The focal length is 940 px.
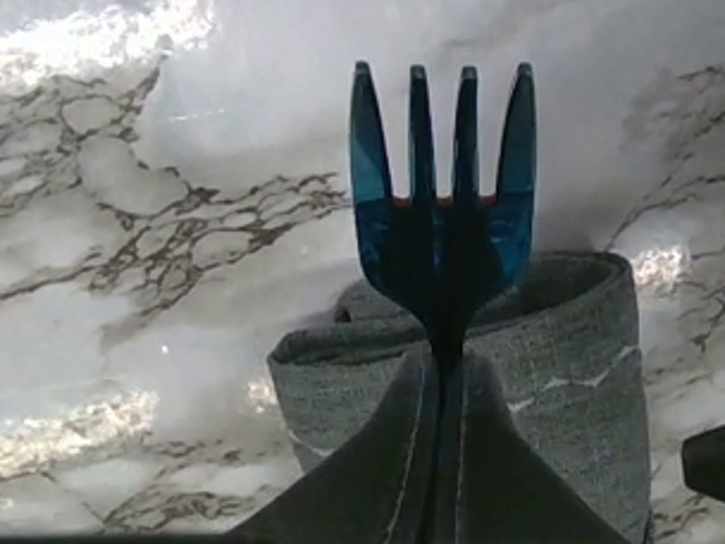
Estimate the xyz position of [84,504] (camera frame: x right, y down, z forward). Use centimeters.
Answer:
(-7.3, 6.1, 25.9)

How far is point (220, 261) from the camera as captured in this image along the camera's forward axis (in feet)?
0.799

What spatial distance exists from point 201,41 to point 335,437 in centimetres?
9.9

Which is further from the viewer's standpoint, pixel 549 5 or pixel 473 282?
pixel 549 5

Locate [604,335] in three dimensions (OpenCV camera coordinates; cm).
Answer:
(5.9, 1.5, 22.2)

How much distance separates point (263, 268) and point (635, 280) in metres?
0.101

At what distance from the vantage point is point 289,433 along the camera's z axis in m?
0.233

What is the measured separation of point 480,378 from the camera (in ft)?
0.426

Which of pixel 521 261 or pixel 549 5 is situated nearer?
pixel 521 261

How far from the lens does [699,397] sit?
26.5 cm

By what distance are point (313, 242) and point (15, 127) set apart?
7.5cm

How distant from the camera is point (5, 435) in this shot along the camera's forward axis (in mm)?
252

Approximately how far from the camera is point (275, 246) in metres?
0.243

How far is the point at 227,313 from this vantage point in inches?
9.74

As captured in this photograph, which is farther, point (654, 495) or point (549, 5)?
point (654, 495)

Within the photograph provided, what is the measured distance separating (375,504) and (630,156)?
18.0 cm

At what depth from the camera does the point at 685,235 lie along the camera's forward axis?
0.824 feet
